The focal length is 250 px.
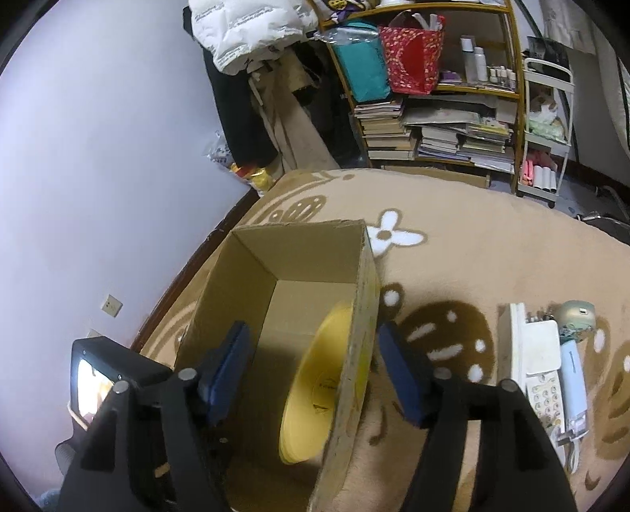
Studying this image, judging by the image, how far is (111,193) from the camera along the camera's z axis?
0.757 meters

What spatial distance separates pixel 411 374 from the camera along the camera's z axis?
7.0cm

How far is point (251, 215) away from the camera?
51.8 cm

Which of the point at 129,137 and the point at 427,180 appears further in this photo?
the point at 129,137

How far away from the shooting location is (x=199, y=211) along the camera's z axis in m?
1.120

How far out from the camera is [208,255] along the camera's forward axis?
3.921ft

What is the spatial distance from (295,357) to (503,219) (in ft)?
1.098

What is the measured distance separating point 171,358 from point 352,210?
0.396 meters

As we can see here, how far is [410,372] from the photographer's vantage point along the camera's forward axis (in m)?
0.070

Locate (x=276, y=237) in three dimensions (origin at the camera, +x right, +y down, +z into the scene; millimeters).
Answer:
(-38, -19, 243)

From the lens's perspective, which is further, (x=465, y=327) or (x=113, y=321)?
(x=113, y=321)

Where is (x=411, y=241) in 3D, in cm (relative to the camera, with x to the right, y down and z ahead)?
(12.7, -1.9, 30.5)

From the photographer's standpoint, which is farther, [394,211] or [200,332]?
[394,211]

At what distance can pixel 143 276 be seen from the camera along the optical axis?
965 millimetres

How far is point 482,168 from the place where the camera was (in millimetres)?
795

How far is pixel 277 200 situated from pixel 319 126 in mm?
674

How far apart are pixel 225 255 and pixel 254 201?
1.145 metres

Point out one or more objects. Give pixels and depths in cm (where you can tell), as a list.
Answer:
- cluttered bookshelf (434,101): 73.9 cm
- white corded telephone (535,363)
- yellow oval disc (311,389)
- tan patterned carpet (474,252): 26.1 cm
